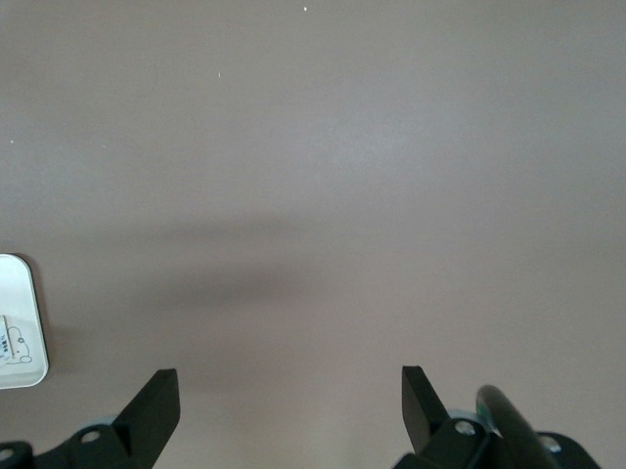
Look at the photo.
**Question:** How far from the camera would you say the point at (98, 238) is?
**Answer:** 58.4 cm.

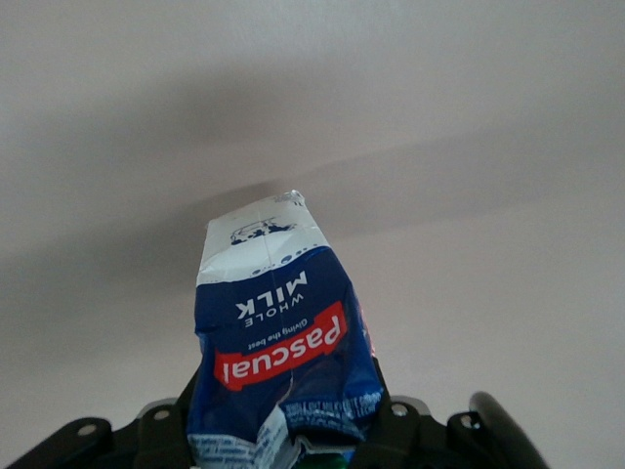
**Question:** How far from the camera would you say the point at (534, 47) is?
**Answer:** 31.8 cm.

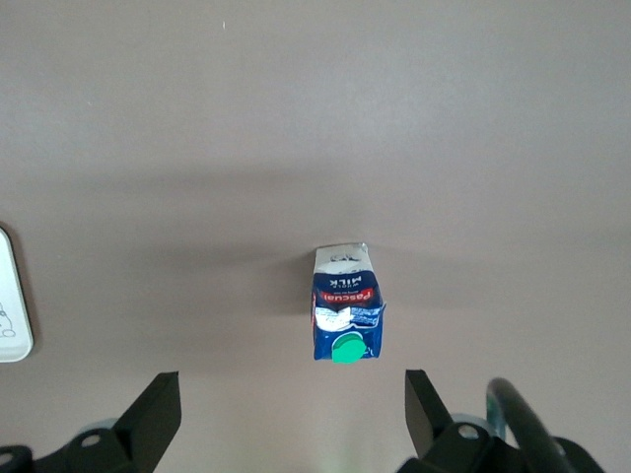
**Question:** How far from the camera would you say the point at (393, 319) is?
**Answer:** 58.3 cm.

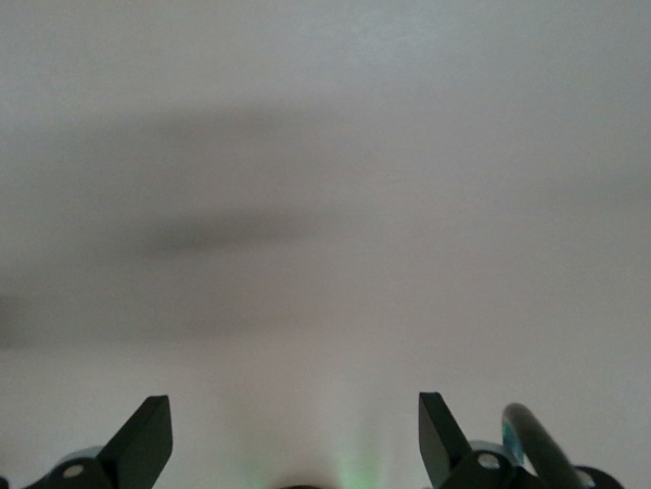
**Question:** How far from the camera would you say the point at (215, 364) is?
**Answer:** 56.3 cm.

